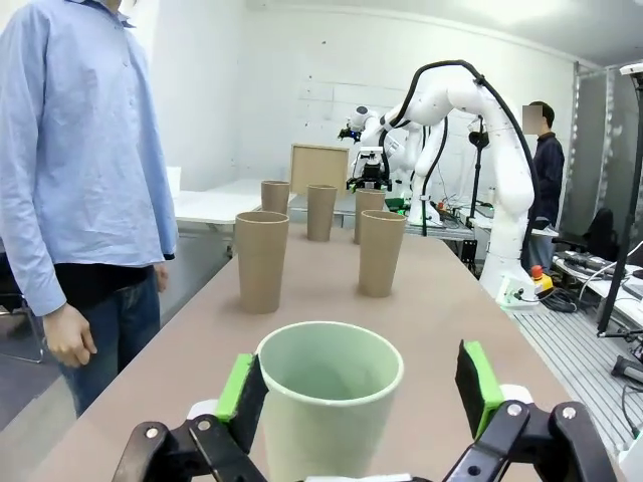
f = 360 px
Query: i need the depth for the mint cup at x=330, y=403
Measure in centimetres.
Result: Seen from the camera, the mint cup at x=330, y=403 lies at a depth of 16.8 cm.
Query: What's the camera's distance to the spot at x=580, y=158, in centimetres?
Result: The spot at x=580, y=158 has a depth from the camera of 348.4 cm.
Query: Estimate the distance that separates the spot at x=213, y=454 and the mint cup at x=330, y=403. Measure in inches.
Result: Measured point to point, the spot at x=213, y=454 and the mint cup at x=330, y=403 are 3.6 in apart.
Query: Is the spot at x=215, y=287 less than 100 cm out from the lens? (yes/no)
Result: Yes.
